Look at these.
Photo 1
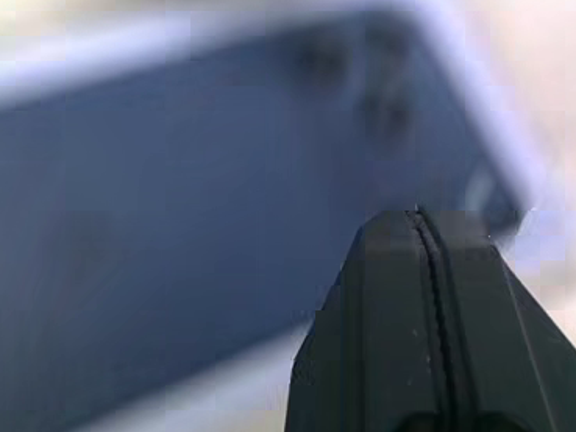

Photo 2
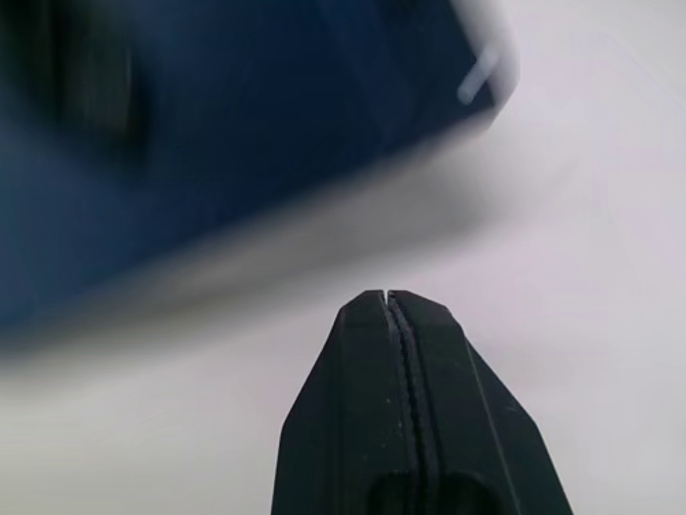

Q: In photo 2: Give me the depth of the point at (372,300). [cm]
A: 8.7
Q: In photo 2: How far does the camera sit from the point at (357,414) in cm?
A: 6.3
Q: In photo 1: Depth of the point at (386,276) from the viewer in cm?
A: 7.2
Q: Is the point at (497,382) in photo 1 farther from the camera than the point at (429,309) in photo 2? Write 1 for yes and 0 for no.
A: 0
